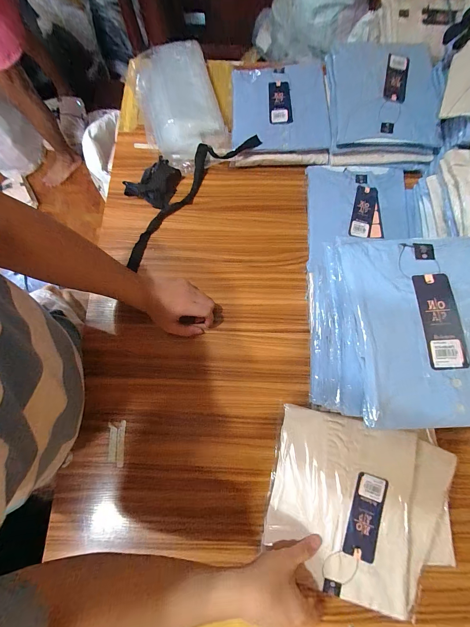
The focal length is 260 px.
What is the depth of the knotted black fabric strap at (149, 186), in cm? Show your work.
Opposite edges: (160, 156), (136, 197)
True size: about 10.5 cm
Size in the image = sqrt((160 - 136)^2 + (197 - 156)^2) = 48 px
Depth = focal length * true size / size in the image = 260 * 10.5 / 48 = 56.9 cm
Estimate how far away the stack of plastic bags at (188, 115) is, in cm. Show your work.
Opposite edges: (148, 50), (189, 172)
True size: about 29.3 cm
Size in the image = sqrt((189 - 148)^2 + (172 - 50)^2) = 129 px
Depth = focal length * true size / size in the image = 260 * 29.3 / 129 = 59.1 cm
